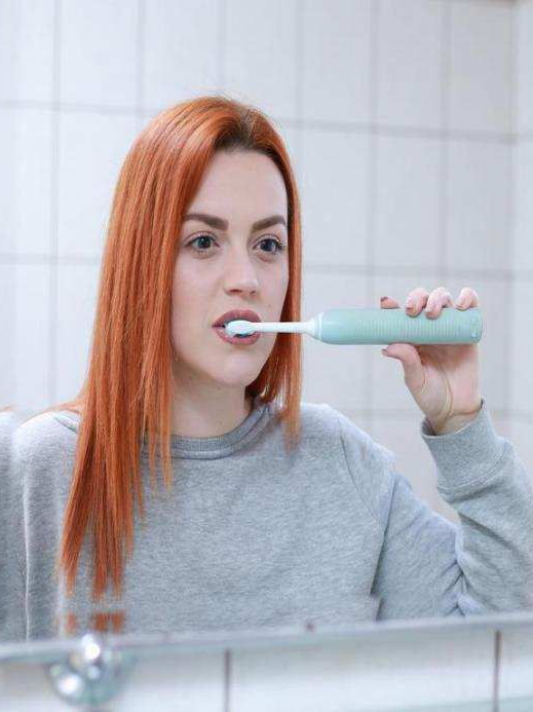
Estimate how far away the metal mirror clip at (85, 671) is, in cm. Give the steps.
Opposite edges: (115, 646), (62, 700)
True size ≈ 5.2 cm
Apparent size = √((115 - 62)² + (700 - 646)²) = 76 px
Focal length ≈ 950 px
Distance from the camera = focal length · true size / apparent size = 950 · 5.2 / 76 = 65.0 cm
